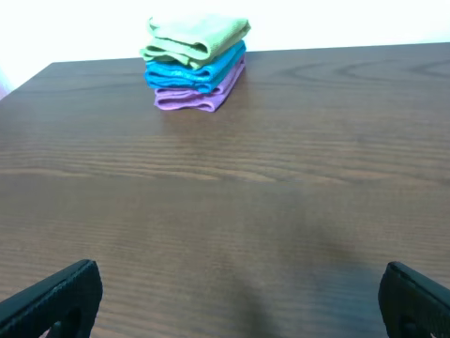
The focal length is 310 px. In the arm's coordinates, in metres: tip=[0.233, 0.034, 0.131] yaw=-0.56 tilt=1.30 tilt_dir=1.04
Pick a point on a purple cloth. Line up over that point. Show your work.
Purple cloth: at (175, 99)
Spot straight below the gripper: below the image
Gap right in the image ≈ -0.104 m
Gap up in the image ≈ 0.355 m
Image right, in the arm's axes = (cos(yaw), sin(yaw)) = (cos(-0.56), sin(-0.56)) = (0.847, -0.531)
Image up, in the arm's axes = (-sin(yaw), cos(yaw)) = (0.531, 0.847)
Move = gap right · image right + gap up · image up = -0.104 · (0.847, -0.531) + 0.355 · (0.531, 0.847) = (0.100, 0.356) m
New position = tip + move = (0.233, 0.034) + (0.100, 0.356) = (0.333, 0.390) m
Length of the move = √(0.100² + 0.356²) = 0.370 m
Lined up already (within 0.02 m)? 0.370 ≥ 0.02, so no
